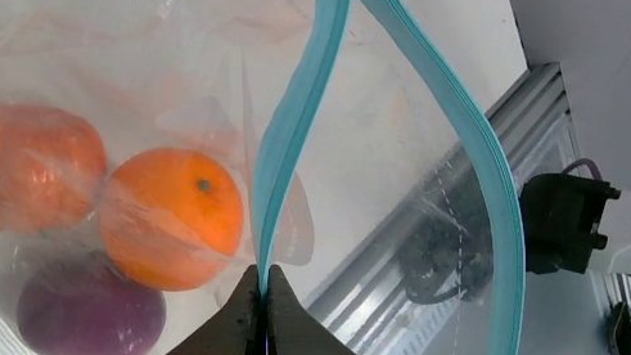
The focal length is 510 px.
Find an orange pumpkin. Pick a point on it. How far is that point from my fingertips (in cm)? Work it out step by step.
Where the fingertips would meet: at (259, 267), depth ≈ 14.9 cm
Orange pumpkin: at (22, 169), depth ≈ 26.4 cm
Forward = object depth - fingertip depth = 26.4 - 14.9 = 11.5 cm
Right of the fingertips ≈ -12.6 cm
Down from the fingertips ≈ -3.8 cm
Distance = √(forward² + right² + down²) = √(11.5² + (-12.6)² + (-3.8)²) = 17.5 cm
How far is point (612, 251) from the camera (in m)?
0.435
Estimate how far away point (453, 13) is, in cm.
55.0
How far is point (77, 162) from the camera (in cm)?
28.1
